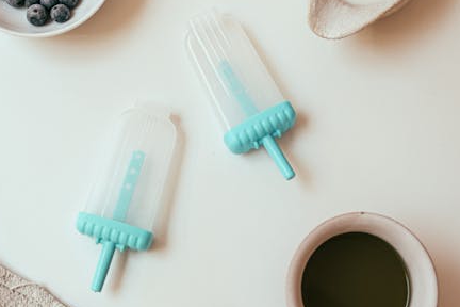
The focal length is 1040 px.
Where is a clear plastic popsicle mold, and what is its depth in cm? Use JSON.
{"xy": [130, 187], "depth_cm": 75.4}
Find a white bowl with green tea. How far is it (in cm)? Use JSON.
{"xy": [362, 290], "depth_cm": 72.1}
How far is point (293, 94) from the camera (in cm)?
76.0
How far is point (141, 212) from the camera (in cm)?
75.5
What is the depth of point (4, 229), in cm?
76.8
